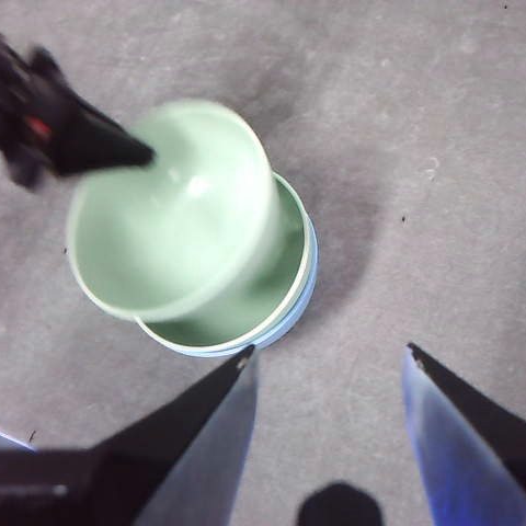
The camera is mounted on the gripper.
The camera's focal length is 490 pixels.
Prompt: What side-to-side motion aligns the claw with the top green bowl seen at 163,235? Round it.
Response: left 12 centimetres

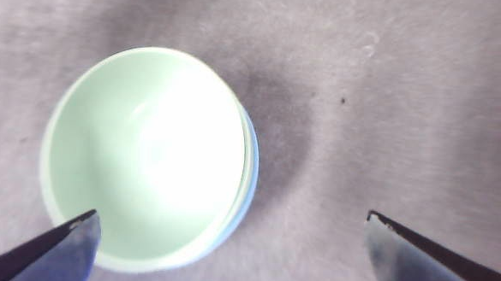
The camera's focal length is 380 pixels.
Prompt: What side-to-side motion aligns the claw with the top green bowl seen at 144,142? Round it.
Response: left 7 centimetres

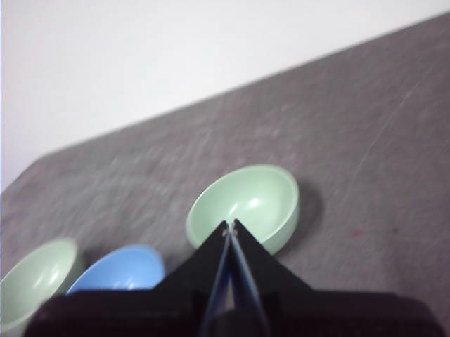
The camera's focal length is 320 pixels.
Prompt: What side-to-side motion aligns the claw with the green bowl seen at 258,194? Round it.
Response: right 4 centimetres

